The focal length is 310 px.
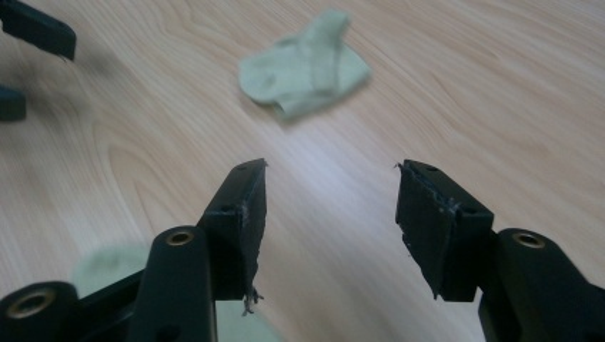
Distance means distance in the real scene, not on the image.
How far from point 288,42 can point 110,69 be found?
14.8 centimetres

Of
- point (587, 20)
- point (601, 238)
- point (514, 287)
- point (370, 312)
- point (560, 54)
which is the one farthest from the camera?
point (587, 20)

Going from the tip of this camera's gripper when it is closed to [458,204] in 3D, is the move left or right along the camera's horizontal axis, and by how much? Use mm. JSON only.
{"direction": "right", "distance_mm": 29}

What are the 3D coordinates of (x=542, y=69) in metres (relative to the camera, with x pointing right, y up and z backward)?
(0.200, 0.084, -0.256)

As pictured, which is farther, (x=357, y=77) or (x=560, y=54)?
(x=560, y=54)

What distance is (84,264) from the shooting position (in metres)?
0.176

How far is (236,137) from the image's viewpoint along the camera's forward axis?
0.722 ft

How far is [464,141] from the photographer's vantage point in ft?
0.721

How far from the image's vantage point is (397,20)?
0.285 meters

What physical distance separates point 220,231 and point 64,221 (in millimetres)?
171

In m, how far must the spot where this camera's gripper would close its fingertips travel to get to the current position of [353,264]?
0.083

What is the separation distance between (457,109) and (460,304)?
141mm

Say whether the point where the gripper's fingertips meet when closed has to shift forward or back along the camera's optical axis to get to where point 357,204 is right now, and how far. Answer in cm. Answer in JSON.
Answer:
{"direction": "forward", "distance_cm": 8.3}

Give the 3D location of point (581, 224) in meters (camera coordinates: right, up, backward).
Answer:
(0.172, -0.033, -0.190)

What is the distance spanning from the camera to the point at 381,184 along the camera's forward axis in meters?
0.203

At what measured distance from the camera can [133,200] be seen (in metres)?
0.196

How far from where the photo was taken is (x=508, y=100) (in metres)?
0.239

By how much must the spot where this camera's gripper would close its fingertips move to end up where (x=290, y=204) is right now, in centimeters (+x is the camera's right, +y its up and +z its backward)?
(-1.6, -1.5, -8.3)

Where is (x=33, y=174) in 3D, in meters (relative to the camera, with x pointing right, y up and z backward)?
(-0.178, -0.003, -0.204)

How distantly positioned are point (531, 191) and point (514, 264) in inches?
6.94

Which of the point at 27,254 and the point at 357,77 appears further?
the point at 357,77

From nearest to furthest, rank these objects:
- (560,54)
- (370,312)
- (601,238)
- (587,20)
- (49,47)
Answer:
(370,312)
(601,238)
(49,47)
(560,54)
(587,20)

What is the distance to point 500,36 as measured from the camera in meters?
0.275

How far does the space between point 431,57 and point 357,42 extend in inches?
2.52

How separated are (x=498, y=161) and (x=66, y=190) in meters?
0.288

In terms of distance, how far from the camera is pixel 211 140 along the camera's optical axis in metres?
0.218

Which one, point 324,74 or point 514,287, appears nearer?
point 514,287
